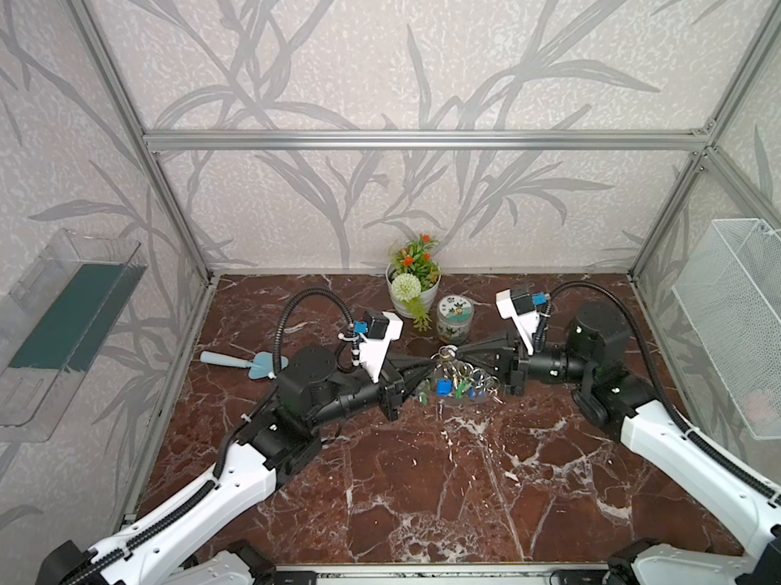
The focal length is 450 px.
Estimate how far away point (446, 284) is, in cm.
122.0
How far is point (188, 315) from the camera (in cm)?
121.0
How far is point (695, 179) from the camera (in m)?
1.025
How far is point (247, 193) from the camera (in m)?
1.094
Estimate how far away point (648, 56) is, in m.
0.870
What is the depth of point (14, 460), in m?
0.673
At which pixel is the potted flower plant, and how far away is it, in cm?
(413, 274), 102.6 cm
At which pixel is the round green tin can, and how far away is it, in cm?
(454, 311), 104.0 cm
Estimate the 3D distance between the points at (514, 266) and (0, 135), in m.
1.105
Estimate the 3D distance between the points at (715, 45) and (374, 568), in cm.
114.2
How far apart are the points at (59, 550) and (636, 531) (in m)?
0.860
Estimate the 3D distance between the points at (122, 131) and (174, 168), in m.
0.129
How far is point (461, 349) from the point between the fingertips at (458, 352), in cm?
1.0
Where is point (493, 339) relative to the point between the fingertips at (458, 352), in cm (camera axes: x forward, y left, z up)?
-1.8, -5.0, 2.1
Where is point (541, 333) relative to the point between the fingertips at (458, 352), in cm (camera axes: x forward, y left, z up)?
-6.0, -10.8, 3.3
